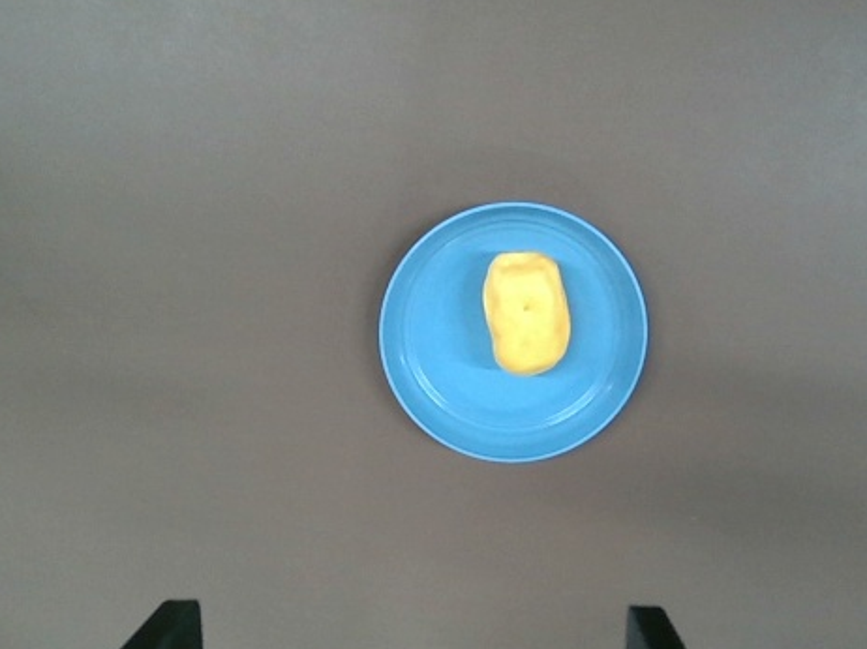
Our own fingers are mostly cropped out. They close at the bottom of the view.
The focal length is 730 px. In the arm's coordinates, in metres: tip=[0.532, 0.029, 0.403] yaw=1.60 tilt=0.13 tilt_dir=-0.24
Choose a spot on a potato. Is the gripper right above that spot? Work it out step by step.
Potato: pixel (528, 316)
Going straight down, the gripper lands at: (466, 311)
Offset right in the image ≈ 0.044 m
Offset up in the image ≈ 0.006 m
Image right, in the arm's axes = (cos(yaw), sin(yaw)) = (cos(1.60), sin(1.60)) = (-0.029, 1.000)
Image up, in the arm's axes = (-sin(yaw), cos(yaw)) = (-1.000, -0.029)
Move = offset right × image right + offset up × image up = 0.044 × (-0.029, 1.000) + 0.006 × (-1.000, -0.029) = (-0.007, 0.044) m
Target = tip + move = (0.532, 0.029) + (-0.007, 0.044) = (0.525, 0.073) m
Length of the move = √((-0.007)² + 0.044²) = 0.045 m
Lined up (within 0.02 m)? 0.045 ≥ 0.02, so no
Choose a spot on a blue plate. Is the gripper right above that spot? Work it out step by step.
Blue plate: pixel (486, 411)
Going straight down, the gripper lands at: (466, 311)
Offset right in the image ≈ 0.015 m
Offset up in the image ≈ -0.079 m
Image right, in the arm's axes = (cos(yaw), sin(yaw)) = (cos(1.60), sin(1.60)) = (-0.029, 1.000)
Image up, in the arm's axes = (-sin(yaw), cos(yaw)) = (-1.000, -0.029)
Move = offset right × image right + offset up × image up = 0.015 × (-0.029, 1.000) + (-0.079) × (-1.000, -0.029) = (0.079, 0.017) m
Target = tip + move = (0.532, 0.029) + (0.079, 0.017) = (0.611, 0.046) m
Length of the move = √(0.079² + 0.017²) = 0.081 m
Lined up (within 0.02 m)? 0.081 ≥ 0.02, so no
